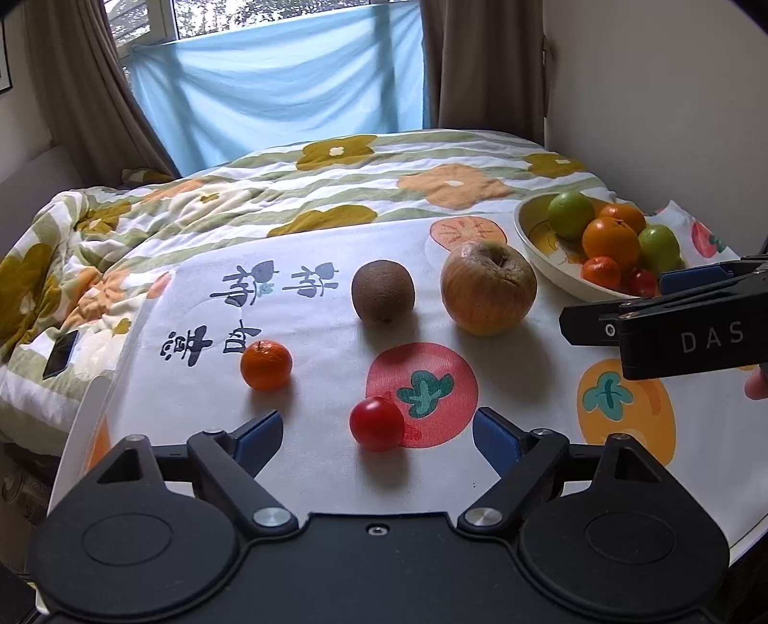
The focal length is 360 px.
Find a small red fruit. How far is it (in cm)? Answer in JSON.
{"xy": [377, 423], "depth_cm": 19.6}
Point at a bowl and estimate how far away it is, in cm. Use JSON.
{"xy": [532, 215], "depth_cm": 34.7}
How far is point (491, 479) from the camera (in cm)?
18.6
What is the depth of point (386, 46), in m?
1.163
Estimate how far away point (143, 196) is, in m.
1.007
